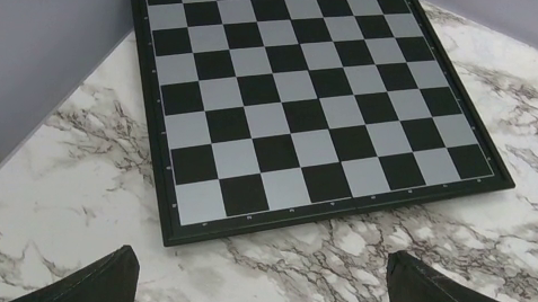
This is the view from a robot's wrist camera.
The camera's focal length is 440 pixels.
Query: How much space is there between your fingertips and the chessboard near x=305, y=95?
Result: About 298 millimeters
